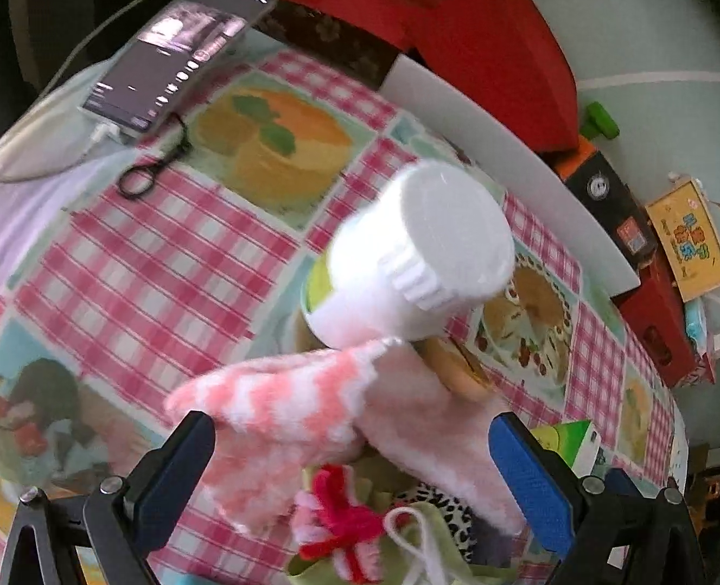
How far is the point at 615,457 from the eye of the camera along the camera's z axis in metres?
0.242

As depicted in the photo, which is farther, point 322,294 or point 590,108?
point 590,108

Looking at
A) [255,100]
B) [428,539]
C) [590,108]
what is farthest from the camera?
[590,108]

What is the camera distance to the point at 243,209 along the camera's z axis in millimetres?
177

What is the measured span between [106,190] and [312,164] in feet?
0.429

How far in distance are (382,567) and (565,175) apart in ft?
1.197

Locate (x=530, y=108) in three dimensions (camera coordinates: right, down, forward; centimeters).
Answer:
(16.5, -18.1, 25.7)

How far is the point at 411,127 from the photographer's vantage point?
257mm

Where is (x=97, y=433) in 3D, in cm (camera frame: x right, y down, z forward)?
(-12.0, 6.1, 10.7)

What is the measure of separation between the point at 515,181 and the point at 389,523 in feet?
1.096

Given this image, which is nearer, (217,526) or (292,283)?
(217,526)

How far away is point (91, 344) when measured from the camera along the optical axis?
11.8 centimetres

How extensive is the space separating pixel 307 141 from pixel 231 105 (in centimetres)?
6.4

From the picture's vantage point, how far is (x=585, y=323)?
0.272 metres

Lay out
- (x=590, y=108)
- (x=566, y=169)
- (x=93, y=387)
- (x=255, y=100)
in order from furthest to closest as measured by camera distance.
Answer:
(x=590, y=108), (x=566, y=169), (x=255, y=100), (x=93, y=387)

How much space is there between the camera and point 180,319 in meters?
0.143

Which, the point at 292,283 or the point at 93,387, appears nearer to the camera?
the point at 93,387

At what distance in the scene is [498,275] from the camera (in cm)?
9.8

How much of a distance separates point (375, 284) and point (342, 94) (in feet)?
0.691

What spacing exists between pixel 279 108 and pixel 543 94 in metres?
0.239

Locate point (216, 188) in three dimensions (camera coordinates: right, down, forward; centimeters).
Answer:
(-8.2, -6.2, 17.4)

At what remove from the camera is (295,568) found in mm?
95

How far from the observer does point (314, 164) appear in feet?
0.675
